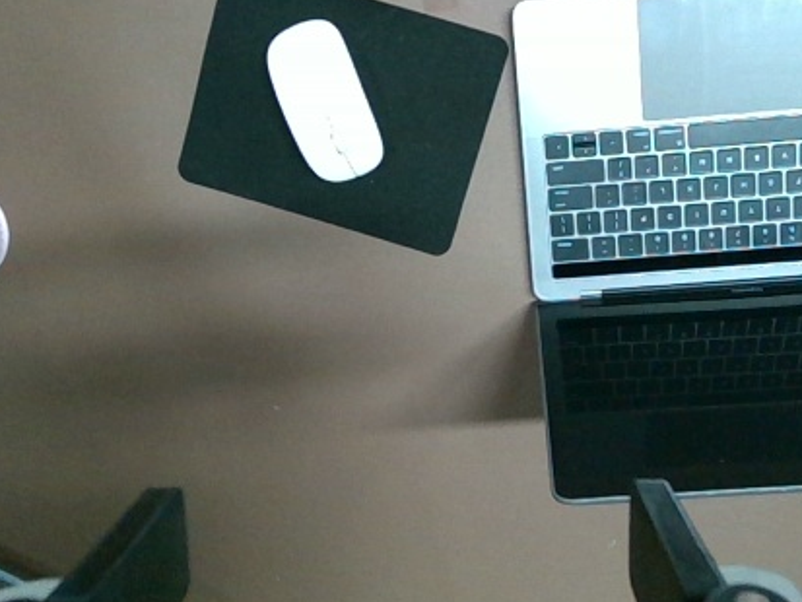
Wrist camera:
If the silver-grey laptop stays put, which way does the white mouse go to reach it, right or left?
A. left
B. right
B
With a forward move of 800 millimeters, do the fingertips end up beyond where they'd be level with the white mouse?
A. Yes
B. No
A
